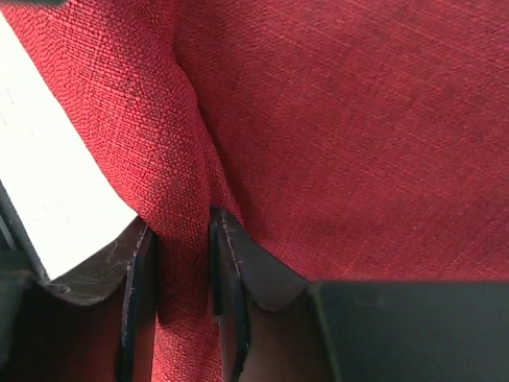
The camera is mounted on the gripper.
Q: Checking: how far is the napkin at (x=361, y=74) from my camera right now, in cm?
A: 11.6 cm
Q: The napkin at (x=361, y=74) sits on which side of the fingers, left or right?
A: right
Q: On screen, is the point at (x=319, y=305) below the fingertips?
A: yes
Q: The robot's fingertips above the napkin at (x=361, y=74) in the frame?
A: no
